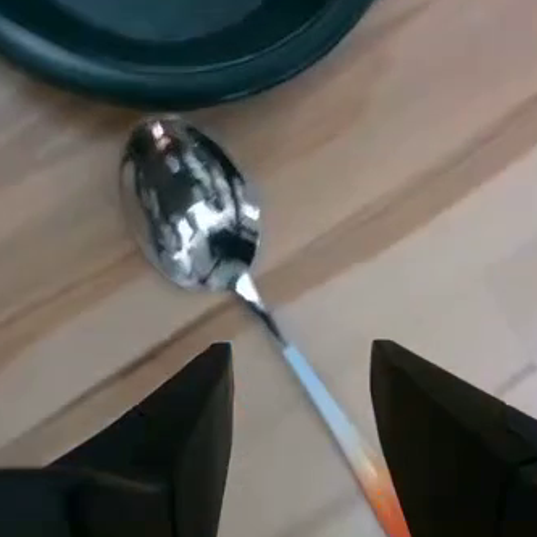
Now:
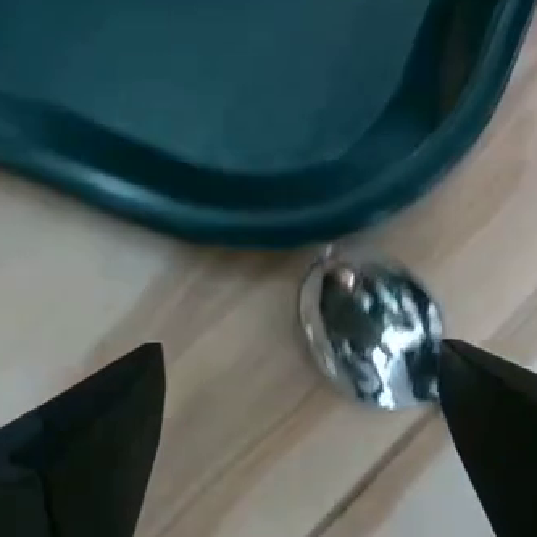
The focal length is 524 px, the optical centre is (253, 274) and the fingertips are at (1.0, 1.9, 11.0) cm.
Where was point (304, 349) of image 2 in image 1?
[126, 216]
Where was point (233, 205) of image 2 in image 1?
[85, 55]
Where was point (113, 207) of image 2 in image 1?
out of view
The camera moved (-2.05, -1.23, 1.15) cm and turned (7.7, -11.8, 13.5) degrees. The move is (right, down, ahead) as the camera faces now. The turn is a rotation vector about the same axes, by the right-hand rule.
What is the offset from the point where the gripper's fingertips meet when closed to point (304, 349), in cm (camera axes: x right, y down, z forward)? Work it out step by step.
In image 1: (126, 216)
Lens distortion: small
With the camera's turn undone = (126, 216) rotated by (-7.7, 11.8, -13.5) degrees = (234, 305)
Disparity in x = 234 − 304 = -70 px
Pixels from centre = 234 − 253 = -19 px
Depth = (focal length × move right − pixels from centre × move ahead) / disparity = (524 × (-2.05) − (-19) × 1.15) / (-70) = (-1074.2 − (-21.85)) / (-70) = -1052.35 / (-70) = 15.0 cm
Right of the camera = (x − centre x) × depth / focal length = (304 − 253) × 15.0 / 524 = 1.5 cm
Down from the camera = (y − centre y) × depth / focal length = (349 − 274) × 15.0 / 524 = 2.1 cm
From the fingertips = (right, down, depth) − fingertips = (1.5, 2.1, 15.0) − (1.0, 1.9, 11.0) = (0.5, 0.2, 4.0) cm
Is that point where the fingertips would close? no
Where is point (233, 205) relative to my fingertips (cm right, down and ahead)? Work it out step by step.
In image 1: (85, 55)
Lens distortion: small
With the camera's turn undone = (85, 55) rotated by (-7.7, 11.8, -13.5) degrees = (168, 170)
Disparity in x = 168 − 233 = -65 px
Pixels from centre = 168 − 253 = -85 px
Depth = (focal length × move right − pixels from centre × move ahead) / disparity = (524 × (-2.05) − (-85) × 1.15) / (-65) = (-1074.2 − (-97.75)) / (-65) = -976.45 / (-65) = 15.0 cm
Right of the camera = (x − centre x) × depth / focal length = (233 − 253) × 15.0 / 524 = -0.6 cm
Down from the camera = (y − centre y) × depth / focal length = (205 − 274) × 15.0 / 524 = -2.0 cm
From the fingertips = (right, down, depth) − fingertips = (-0.6, -2.0, 15.0) − (1.0, 1.9, 11.0) = (-1.6, -3.9, 4.0) cm
Is that point where the fingertips would close? no
